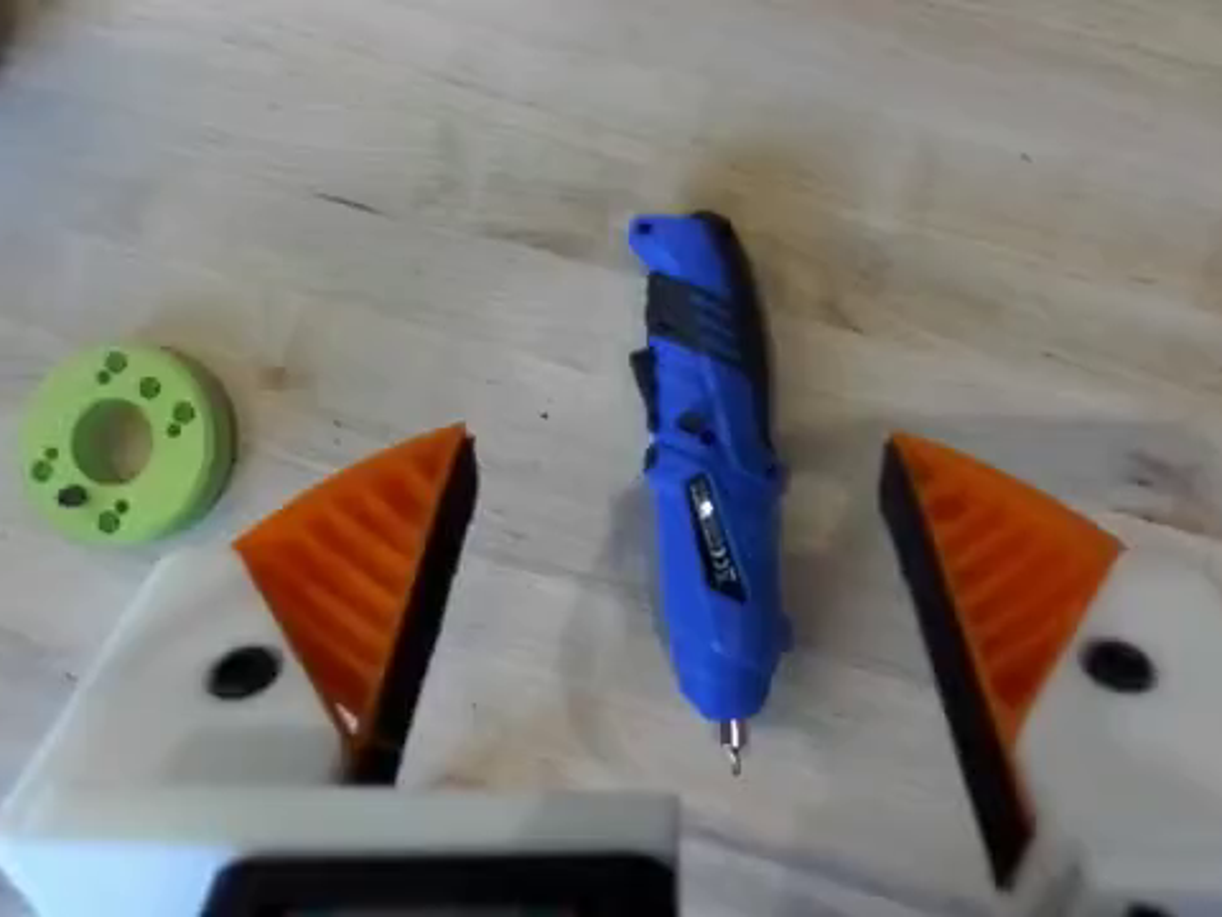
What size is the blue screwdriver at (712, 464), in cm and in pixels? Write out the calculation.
True size ~ 21.1 cm
Edges: (682, 217), (746, 740)
Apparent size = sqrt((746 - 682)**2 + (740 - 217)**2) = 527 px
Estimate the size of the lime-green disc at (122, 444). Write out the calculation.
True size ~ 9.0 cm
Edges: (21, 444), (232, 444)
Apparent size = 232 - 21 = 211 px
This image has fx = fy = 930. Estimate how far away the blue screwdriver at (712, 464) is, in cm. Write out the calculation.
Depth = focal length * true size / apparent size = 930 * 21.1 / 527 = 37.2 cm
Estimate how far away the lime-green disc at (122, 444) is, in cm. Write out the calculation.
Depth = focal length * true size / apparent size = 930 * 9.0 / 211 = 39.7 cm
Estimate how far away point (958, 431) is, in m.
0.394
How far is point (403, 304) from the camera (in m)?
0.416
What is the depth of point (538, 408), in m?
0.408
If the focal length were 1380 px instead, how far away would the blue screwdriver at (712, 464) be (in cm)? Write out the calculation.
Depth = focal length * true size / apparent size = 1380 * 21.1 / 527 = 55.3 cm
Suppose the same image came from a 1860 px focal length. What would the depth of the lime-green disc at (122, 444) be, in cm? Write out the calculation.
Depth = focal length * true size / apparent size = 1860 * 9.0 / 211 = 79.3 cm
